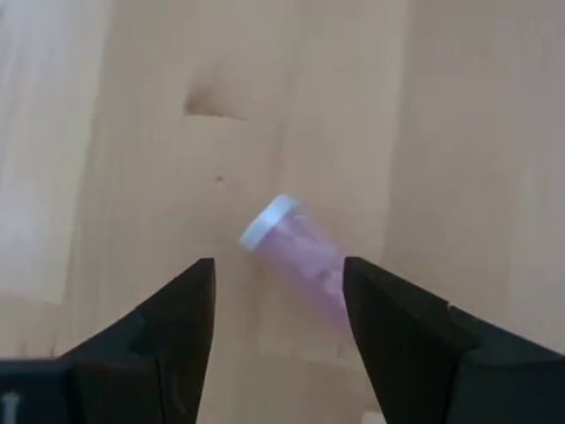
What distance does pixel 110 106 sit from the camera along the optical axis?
0.596ft

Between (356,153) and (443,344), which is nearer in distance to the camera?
(443,344)

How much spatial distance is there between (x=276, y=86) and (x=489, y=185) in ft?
0.32

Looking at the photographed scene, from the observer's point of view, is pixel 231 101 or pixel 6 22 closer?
pixel 231 101

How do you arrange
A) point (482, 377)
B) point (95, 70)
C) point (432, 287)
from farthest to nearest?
point (95, 70)
point (432, 287)
point (482, 377)

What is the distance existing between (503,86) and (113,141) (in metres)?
0.17

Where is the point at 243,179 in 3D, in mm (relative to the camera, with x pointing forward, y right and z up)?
(170, -18, 15)

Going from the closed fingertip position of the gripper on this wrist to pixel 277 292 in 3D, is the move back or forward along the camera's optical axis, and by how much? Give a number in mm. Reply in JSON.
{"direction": "forward", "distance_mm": 54}

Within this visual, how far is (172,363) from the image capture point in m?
0.06

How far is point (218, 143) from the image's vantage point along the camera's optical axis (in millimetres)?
173

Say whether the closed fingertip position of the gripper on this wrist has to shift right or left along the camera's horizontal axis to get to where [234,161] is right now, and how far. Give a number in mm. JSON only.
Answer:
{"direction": "left", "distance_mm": 23}

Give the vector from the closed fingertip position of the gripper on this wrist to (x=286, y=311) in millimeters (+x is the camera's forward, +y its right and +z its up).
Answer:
(53, 0, -24)

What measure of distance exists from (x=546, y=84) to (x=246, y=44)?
0.411ft

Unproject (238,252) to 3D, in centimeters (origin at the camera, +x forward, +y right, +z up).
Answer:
(16.8, -2.0, -1.8)

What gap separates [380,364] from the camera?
87 mm

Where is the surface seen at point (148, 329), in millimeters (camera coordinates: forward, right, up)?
(63, -23, -20)

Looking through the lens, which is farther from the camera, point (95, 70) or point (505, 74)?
point (95, 70)

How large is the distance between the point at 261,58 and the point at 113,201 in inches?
3.83

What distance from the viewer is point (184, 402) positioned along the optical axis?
7.0 centimetres

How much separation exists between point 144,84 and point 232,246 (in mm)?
91

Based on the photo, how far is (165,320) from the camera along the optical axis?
66 millimetres

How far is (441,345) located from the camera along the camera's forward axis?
65 mm

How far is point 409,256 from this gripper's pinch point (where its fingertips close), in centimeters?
7.0

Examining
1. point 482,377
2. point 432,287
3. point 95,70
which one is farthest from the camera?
point 95,70

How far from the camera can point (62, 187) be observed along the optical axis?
0.18m

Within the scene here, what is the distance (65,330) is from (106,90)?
12.0 centimetres

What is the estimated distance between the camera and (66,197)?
0.18 m
